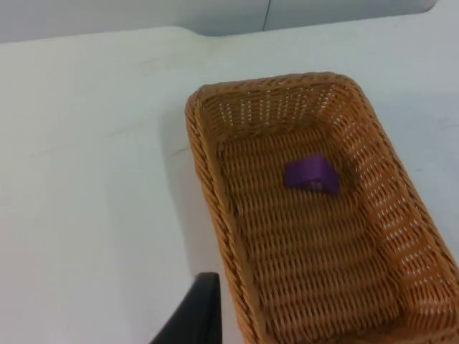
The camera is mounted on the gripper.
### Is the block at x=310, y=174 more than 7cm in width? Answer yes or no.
No

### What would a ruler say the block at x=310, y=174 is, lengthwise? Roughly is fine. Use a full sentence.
The longest measurement of the block at x=310, y=174 is around 6cm.

